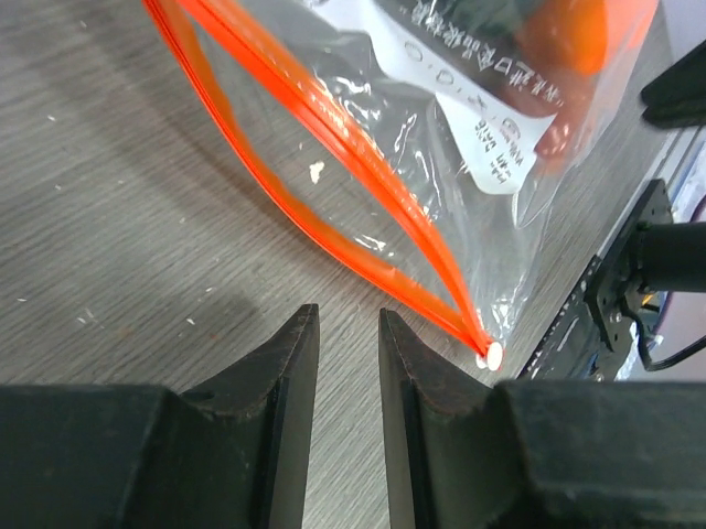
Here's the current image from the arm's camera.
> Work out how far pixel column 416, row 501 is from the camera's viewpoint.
about 7.0 centimetres
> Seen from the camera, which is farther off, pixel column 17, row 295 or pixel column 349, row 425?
pixel column 349, row 425
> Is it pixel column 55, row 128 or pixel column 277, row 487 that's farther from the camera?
pixel column 55, row 128
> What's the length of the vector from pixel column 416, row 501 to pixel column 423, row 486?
about 0.9 centimetres
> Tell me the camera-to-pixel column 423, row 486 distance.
about 6.4 centimetres
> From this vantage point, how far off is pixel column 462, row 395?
about 7.5 centimetres
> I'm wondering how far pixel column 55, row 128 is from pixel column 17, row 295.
about 5.3 centimetres
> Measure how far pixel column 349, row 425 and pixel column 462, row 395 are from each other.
about 14.1 centimetres
